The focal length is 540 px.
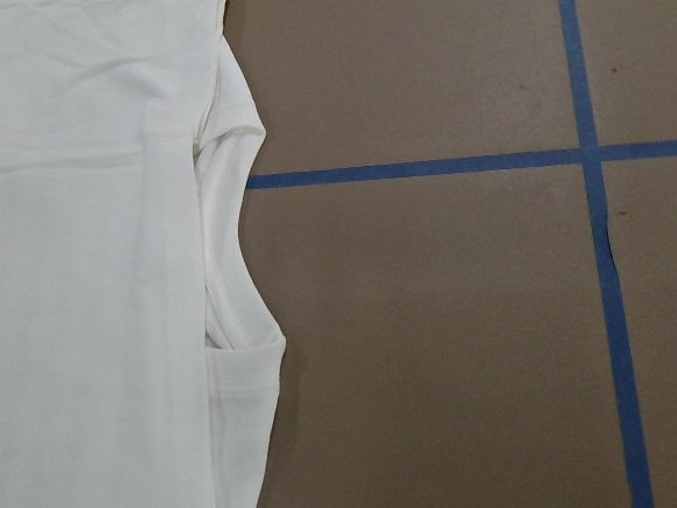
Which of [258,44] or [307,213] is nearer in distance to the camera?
[307,213]

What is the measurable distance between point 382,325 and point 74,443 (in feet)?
0.61

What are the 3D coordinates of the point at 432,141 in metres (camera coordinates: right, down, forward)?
(0.058, -0.069, 0.332)

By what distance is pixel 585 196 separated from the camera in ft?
0.98

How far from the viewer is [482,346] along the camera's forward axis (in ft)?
0.92

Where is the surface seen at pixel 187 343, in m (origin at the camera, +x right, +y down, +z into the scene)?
(-0.086, 0.051, 0.308)

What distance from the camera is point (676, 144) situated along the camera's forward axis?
299 millimetres

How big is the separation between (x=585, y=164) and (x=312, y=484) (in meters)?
0.23

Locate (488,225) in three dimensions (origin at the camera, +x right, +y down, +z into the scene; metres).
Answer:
(0.085, -0.016, 0.304)

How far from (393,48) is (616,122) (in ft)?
0.49

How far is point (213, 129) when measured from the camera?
36.8 cm

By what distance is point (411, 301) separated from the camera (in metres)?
0.30

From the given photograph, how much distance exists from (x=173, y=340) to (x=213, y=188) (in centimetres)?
10.1

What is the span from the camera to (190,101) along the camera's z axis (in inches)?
15.05

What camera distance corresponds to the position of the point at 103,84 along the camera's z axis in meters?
0.41

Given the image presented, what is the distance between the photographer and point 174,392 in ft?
0.98

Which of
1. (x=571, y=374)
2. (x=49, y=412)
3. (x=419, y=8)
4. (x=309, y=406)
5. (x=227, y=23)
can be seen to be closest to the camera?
(x=571, y=374)

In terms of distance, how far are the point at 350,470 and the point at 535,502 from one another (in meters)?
0.09

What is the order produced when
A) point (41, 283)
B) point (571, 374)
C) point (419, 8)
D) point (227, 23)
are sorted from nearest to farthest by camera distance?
point (571, 374) → point (41, 283) → point (419, 8) → point (227, 23)

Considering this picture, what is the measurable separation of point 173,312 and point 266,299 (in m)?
0.06

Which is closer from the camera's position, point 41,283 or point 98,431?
point 98,431

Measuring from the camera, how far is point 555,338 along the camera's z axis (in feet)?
0.90

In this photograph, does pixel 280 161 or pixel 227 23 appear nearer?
pixel 280 161
